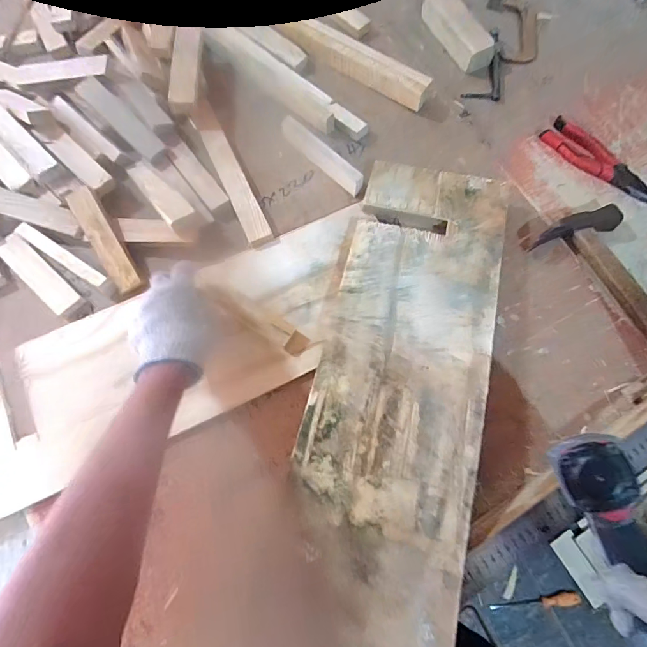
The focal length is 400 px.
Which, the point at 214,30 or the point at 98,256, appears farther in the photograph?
the point at 214,30

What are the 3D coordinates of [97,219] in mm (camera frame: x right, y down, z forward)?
(-309, -143, 562)

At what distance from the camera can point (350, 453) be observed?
1.499 feet

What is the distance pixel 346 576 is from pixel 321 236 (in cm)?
43.2

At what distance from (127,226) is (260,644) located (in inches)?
21.63

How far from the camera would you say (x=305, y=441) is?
0.470 meters

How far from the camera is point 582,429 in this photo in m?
0.500

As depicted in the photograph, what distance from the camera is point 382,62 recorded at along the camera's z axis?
0.649 meters

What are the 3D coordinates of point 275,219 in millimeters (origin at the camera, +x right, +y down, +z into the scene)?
(-71, -156, 611)

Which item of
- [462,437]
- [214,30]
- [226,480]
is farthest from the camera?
[214,30]

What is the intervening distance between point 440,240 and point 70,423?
53.6 centimetres

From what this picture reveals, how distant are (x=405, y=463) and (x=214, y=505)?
0.235 metres

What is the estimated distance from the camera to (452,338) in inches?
19.33

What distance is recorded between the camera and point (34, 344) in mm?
522

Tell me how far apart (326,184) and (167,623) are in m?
0.610

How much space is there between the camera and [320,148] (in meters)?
0.620

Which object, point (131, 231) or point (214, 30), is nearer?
point (131, 231)

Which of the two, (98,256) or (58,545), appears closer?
(58,545)

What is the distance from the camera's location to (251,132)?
0.665 metres

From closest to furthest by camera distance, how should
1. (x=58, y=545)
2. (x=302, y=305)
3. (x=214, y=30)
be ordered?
(x=58, y=545), (x=302, y=305), (x=214, y=30)

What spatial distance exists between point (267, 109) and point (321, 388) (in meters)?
0.476

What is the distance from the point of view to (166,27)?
68.4 cm

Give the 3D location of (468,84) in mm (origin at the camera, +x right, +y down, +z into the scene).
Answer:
(251, -412, 691)
